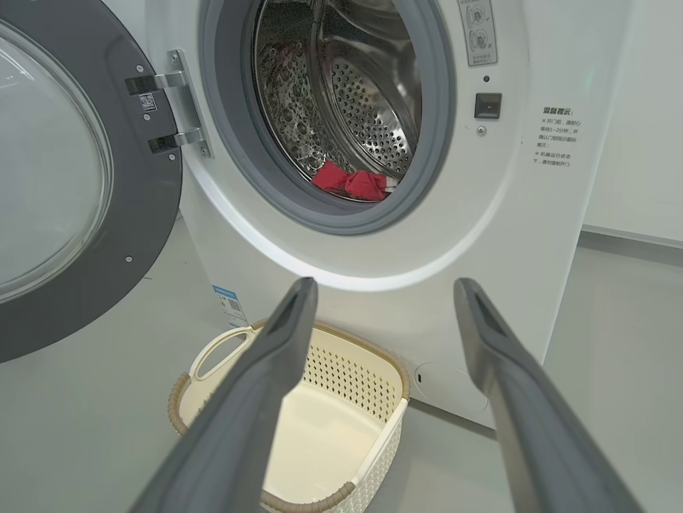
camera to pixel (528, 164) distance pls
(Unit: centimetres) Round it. I'd say 27 centimetres.
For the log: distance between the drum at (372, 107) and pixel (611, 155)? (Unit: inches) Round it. Looks like 20 inches.
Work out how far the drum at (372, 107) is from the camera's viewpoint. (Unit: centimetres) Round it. Roughly 68 centimetres from the viewpoint.
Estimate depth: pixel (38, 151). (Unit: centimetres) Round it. Estimated at 35 centimetres.
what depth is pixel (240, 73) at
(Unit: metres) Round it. 0.44 metres.
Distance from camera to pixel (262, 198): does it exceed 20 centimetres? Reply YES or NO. YES
